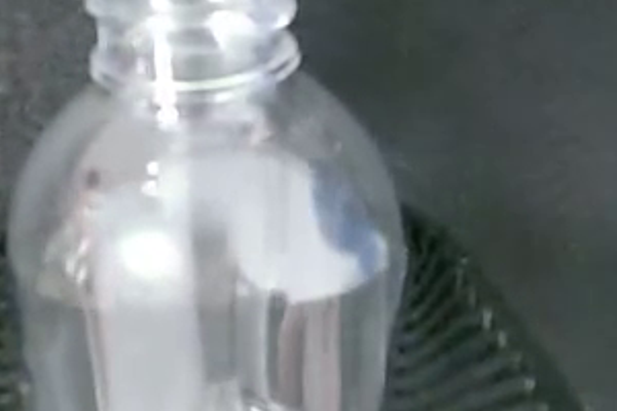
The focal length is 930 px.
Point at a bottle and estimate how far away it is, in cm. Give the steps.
Pixel: (204, 237)
Edges: (11, 265), (404, 265)
Size in pixels = 404 - 11 = 393 px
Actual size ≈ 4.8 cm
Distance from the camera = focal length * actual size / size in pixels = 930 * 4.8 / 393 = 11.4 cm
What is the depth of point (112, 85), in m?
0.11
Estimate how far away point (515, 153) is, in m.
0.14
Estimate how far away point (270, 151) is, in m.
0.11
